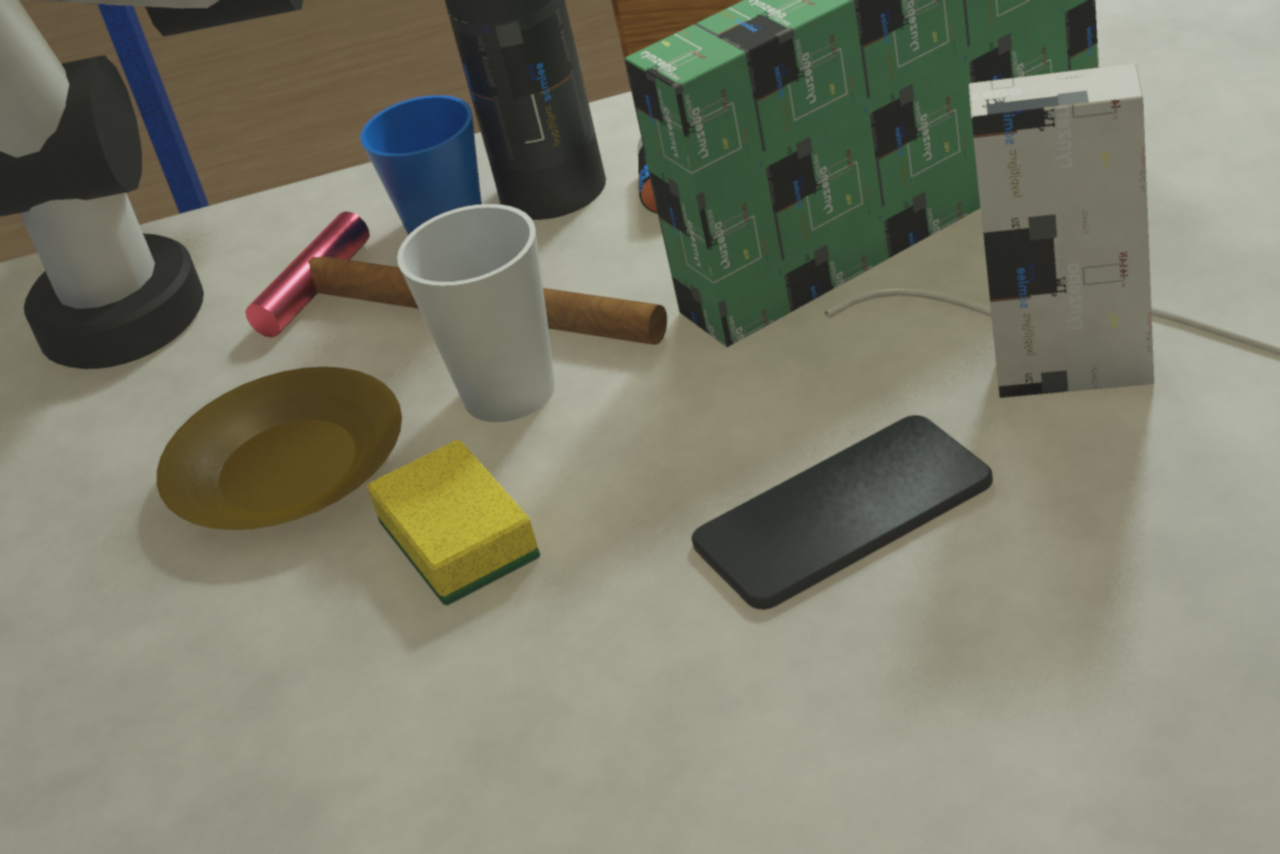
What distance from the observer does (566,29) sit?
1.310 metres

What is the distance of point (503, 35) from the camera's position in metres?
1.283

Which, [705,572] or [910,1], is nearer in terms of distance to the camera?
[705,572]

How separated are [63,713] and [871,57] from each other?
585 mm

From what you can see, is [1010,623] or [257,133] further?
[257,133]

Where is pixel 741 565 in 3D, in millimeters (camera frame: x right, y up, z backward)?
(53, -72, -1051)

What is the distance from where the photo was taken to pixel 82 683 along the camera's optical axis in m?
1.089

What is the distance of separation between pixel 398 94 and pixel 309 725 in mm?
2674

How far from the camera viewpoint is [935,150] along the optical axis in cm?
123.5

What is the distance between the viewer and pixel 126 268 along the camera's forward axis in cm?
131.8

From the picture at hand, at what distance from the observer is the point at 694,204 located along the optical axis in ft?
3.790

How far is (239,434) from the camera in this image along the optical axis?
1229 millimetres

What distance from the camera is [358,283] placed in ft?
4.311

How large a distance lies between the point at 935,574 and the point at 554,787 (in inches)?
8.87

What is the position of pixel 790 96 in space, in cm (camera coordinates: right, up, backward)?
(8.6, 19.0, -115.2)

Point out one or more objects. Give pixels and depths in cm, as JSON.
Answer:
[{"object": "phone", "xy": [840, 511], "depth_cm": 106.9}, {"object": "box", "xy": [1065, 229], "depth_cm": 105.5}]

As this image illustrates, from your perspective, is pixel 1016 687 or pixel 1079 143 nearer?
pixel 1016 687

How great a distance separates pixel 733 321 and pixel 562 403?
0.114 metres
